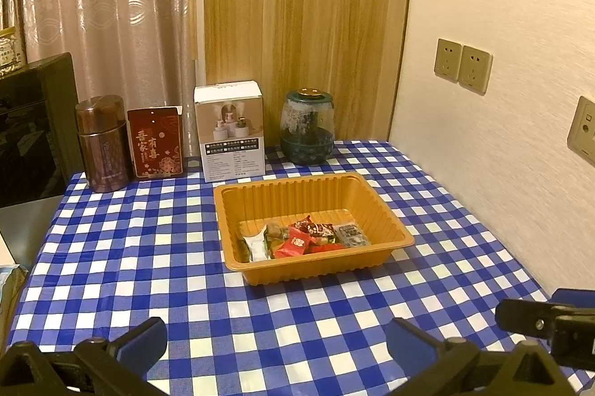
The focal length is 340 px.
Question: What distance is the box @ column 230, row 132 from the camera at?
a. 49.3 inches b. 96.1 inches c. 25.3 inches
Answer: c

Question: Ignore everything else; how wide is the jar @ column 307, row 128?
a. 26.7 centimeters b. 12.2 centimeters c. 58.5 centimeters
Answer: b

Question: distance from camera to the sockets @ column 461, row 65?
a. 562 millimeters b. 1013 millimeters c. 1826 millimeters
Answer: a

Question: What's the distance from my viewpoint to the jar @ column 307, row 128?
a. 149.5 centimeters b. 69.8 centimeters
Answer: b

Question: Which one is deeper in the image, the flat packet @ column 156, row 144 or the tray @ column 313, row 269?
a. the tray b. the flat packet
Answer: b

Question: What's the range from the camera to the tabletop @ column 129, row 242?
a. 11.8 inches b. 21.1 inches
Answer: b

